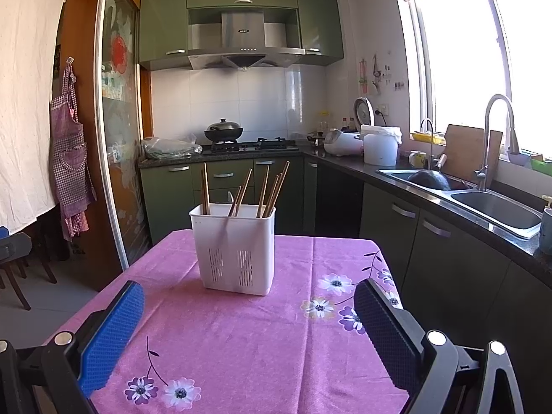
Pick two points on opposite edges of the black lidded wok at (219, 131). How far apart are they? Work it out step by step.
True span ≈ 31.1 cm
Edge pixels: (204, 133), (243, 129)
Span in pixels = √((243 - 204)² + (133 - 129)²) = 39 px
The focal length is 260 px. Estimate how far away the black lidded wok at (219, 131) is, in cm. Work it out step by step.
Depth = focal length · true span / span in pixels = 260 · 31.1 / 39 = 207.3 cm
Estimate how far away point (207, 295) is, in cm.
47.1
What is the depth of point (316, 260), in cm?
57.0
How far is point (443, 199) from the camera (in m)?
0.675
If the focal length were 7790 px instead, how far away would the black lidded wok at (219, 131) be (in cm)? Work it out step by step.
Depth = focal length · true span / span in pixels = 7790 · 31.1 / 39 = 6212.0 cm
